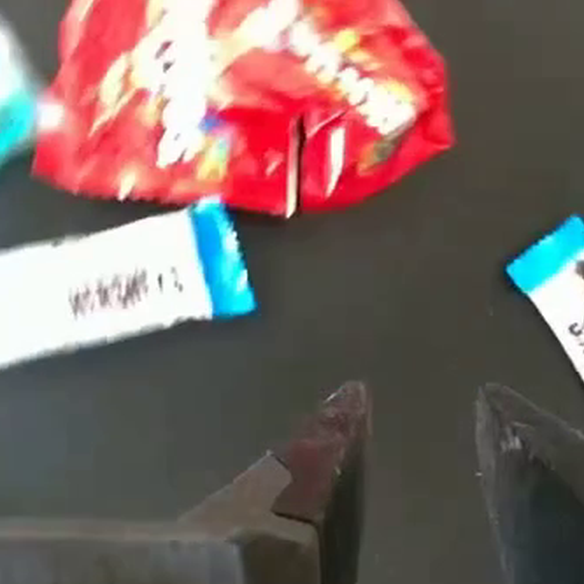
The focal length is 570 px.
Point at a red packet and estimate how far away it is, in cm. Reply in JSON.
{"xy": [249, 81], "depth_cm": 16.6}
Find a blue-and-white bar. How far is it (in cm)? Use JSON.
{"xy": [58, 302], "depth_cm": 15.6}
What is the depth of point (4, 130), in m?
0.152
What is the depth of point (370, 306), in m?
0.193
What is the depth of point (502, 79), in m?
0.207
